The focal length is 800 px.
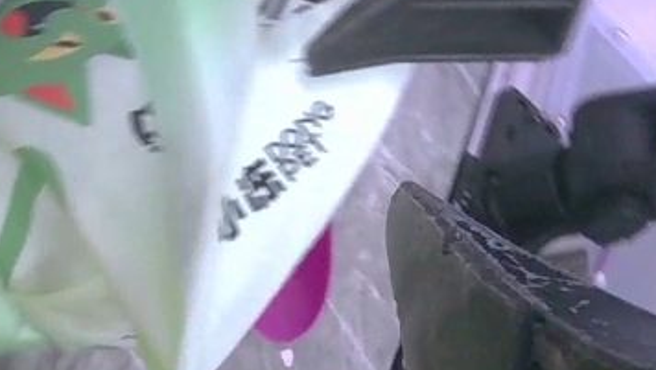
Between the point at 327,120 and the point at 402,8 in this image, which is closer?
the point at 402,8

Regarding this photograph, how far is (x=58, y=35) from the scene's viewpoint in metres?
0.297

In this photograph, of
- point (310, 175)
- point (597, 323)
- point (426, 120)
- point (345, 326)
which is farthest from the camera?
point (426, 120)

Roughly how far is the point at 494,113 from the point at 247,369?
0.306 m

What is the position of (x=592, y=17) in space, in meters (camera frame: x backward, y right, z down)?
(-0.794, 0.252, -0.164)

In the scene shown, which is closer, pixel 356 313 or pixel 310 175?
pixel 310 175

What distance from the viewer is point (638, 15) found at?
0.814 meters

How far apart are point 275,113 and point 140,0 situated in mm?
60

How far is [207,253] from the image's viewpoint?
21.8cm

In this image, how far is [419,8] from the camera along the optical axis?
235 mm

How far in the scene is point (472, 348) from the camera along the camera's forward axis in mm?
103

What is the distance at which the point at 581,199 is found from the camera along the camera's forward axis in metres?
0.545

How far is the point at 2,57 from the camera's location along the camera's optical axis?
0.293 meters

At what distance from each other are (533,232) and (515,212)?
19mm

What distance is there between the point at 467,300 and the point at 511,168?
525 mm

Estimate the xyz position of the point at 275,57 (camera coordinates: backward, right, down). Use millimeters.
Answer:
(-266, -18, -43)

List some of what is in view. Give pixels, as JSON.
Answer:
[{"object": "bag", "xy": [214, 151]}]

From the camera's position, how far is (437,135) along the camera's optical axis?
2.017 feet
